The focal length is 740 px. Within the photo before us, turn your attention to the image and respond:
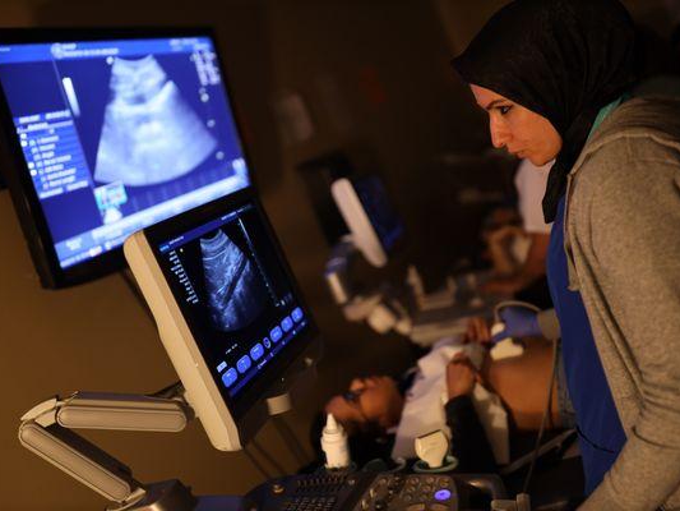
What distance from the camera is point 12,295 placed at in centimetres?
155

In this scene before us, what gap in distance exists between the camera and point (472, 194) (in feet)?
11.9

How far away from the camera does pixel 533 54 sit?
113cm

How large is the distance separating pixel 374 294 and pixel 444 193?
5.14 feet

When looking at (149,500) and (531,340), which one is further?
(531,340)

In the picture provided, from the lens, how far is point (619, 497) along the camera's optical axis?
39.7 inches

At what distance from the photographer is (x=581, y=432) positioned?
4.54 ft

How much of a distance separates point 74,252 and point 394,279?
1.75 m

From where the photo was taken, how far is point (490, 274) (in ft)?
9.52

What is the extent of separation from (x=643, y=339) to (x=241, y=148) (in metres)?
1.40

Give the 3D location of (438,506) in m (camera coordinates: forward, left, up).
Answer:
(1.22, -0.16, -0.41)

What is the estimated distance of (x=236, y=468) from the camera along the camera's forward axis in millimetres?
1998

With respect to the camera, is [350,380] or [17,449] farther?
[350,380]

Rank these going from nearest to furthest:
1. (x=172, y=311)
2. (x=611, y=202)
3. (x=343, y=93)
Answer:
(x=611, y=202) < (x=172, y=311) < (x=343, y=93)

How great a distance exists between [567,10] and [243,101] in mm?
1428

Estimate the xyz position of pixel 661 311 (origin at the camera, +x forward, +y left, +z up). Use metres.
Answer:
(0.93, -0.40, -0.07)

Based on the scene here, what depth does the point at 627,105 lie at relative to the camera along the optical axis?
110 cm

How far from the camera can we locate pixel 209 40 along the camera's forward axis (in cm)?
205

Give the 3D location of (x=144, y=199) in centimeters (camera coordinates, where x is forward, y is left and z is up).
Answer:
(174, 45, 13)

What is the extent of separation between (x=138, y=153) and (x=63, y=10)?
16.0 inches

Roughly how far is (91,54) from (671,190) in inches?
48.7

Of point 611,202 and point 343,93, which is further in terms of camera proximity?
point 343,93

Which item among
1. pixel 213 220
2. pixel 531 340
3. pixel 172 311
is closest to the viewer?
pixel 172 311
